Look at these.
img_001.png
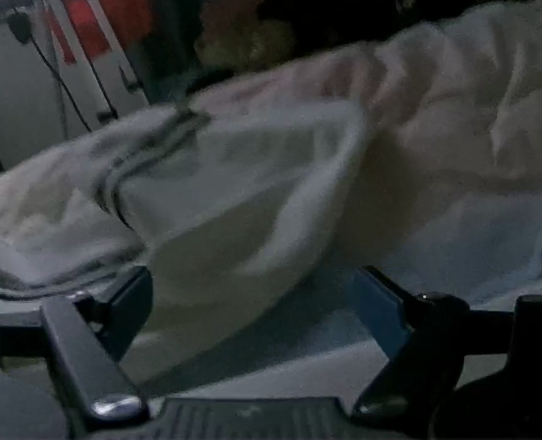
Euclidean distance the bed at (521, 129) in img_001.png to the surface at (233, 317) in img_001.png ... 9.5in.
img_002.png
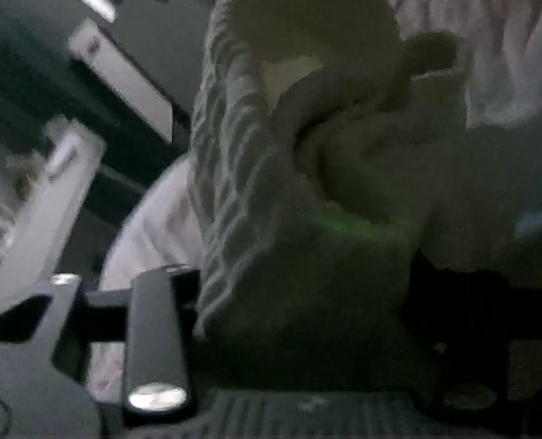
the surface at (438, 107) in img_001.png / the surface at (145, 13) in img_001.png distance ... 37.7in.
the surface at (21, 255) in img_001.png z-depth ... 15.0in.
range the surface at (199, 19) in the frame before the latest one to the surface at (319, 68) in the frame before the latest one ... 40.8in.
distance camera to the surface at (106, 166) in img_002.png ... 83.0in.
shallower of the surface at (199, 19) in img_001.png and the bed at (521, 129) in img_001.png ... The bed at (521, 129) in img_001.png.
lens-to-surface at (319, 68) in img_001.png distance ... 17.1in.
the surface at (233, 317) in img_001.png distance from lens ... 9.2in.
